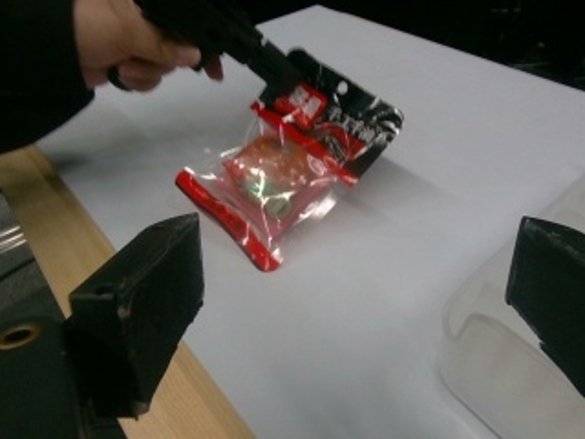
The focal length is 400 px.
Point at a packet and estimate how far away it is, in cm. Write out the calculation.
Pixel: (271, 185)
Edge pixels: (223, 225), (354, 84)
Apparent span = √((354 − 223)² + (225 − 84)²) = 192 px
True span ≈ 15.0 cm
Distance = focal length × true span ÷ apparent span = 400 × 15.0 ÷ 192 = 31.2 cm
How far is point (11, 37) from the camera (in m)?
0.27
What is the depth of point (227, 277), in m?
0.28
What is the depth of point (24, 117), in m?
0.31
